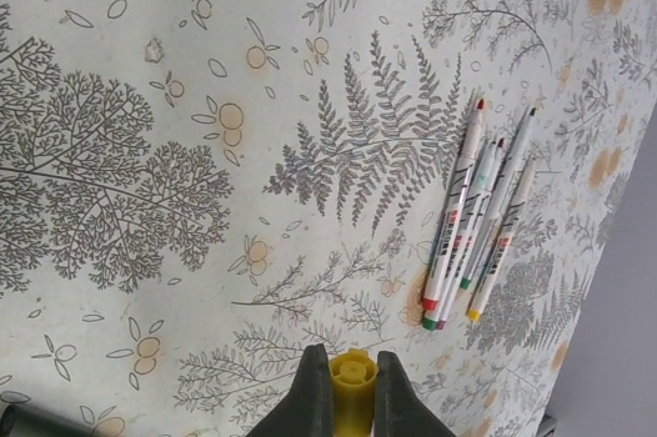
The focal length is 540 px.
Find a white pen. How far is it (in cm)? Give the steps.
Position in the image: (513, 161)
Edge pixels: (466, 289), (532, 108)
Span in the image = sqrt((532 - 466)^2 + (289 - 108)^2) = 193 px
Real span ≈ 13.4 cm
Depth = focal length * real span / span in the image = 540 * 13.4 / 193 = 37.5 cm
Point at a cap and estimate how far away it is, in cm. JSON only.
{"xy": [35, 432], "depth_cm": 18.2}
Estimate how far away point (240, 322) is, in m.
0.246
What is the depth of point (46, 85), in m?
0.155
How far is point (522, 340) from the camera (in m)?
0.541
